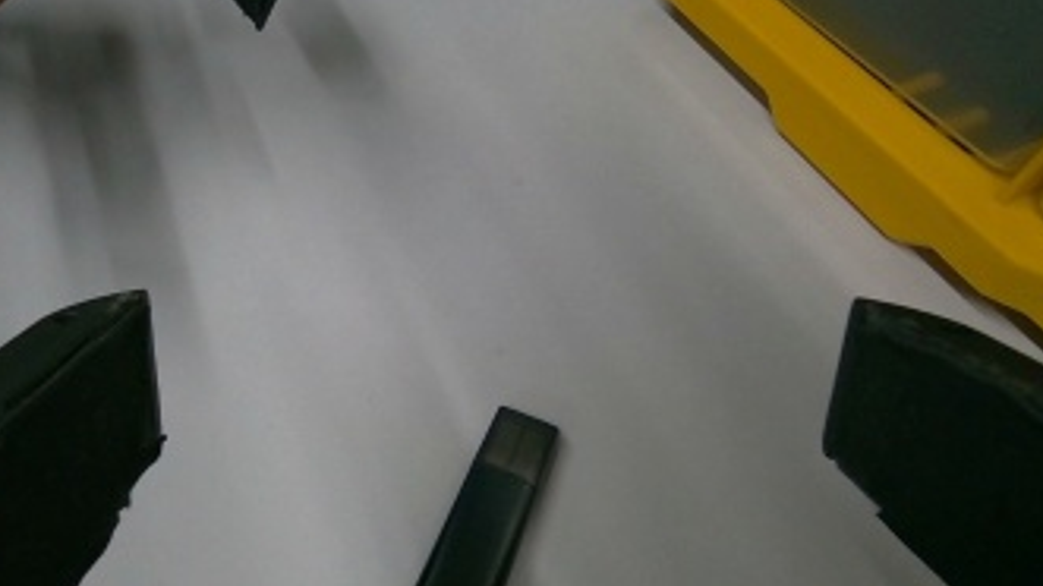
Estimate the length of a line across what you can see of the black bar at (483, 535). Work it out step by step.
True size ~ 1.6 cm
Opposite edges: (447, 520), (516, 550)
Apparent size = sqrt((516 - 447)**2 + (550 - 520)**2) = 75 px
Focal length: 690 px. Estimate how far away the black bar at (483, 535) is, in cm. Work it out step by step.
Distance from the camera = focal length * true size / apparent size = 690 * 1.6 / 75 = 14.7 cm
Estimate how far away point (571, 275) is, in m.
0.196
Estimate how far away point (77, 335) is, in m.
0.073
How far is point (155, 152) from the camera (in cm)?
24.3
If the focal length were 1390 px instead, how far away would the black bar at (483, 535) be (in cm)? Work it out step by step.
Distance from the camera = focal length * true size / apparent size = 1390 * 1.6 / 75 = 29.7 cm
